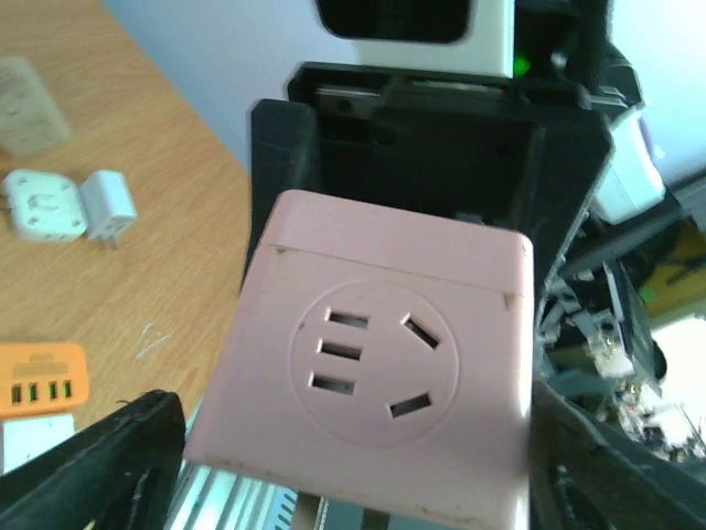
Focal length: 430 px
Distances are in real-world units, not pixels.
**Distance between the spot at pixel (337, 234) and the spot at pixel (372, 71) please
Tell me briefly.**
About 8.1 centimeters, straight-line.

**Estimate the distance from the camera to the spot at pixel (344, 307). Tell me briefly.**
Estimated at 8.7 centimeters.

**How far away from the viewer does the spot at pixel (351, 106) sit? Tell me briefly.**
It's about 15.3 centimeters away.

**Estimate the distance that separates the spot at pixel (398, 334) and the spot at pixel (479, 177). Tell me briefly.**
I get 8.2 centimeters.

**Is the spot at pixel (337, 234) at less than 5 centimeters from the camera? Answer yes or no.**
no

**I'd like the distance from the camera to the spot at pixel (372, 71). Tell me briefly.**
About 14.8 centimeters.

